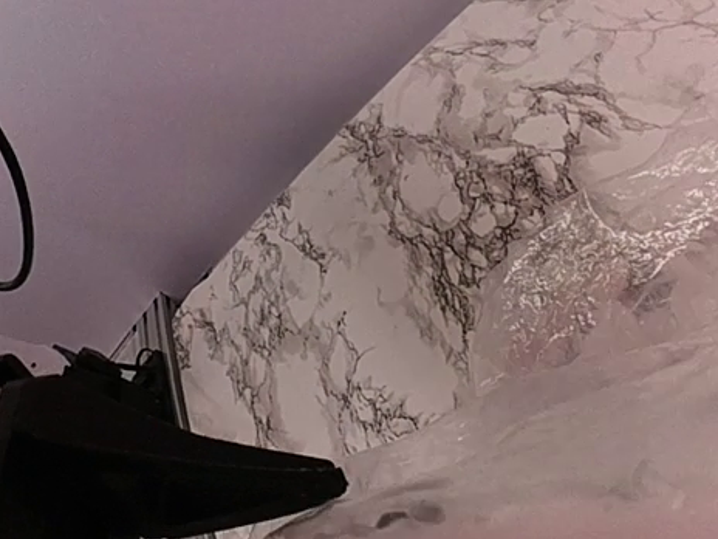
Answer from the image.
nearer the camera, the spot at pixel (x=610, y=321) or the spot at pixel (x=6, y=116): The spot at pixel (x=610, y=321)
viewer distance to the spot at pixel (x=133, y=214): 68 cm
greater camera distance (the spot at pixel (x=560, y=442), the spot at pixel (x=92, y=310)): The spot at pixel (x=92, y=310)
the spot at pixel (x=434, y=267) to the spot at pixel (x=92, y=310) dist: 55 cm
